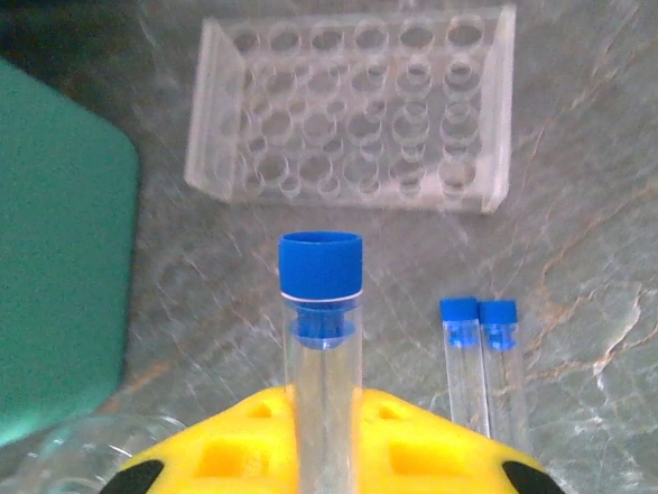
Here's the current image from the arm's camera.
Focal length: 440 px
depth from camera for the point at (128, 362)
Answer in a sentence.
The point at (128, 362) sits about 22.7 centimetres away.
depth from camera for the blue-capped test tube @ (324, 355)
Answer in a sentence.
The blue-capped test tube @ (324, 355) sits about 8.0 centimetres away.
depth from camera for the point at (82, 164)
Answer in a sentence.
The point at (82, 164) sits about 19.2 centimetres away.
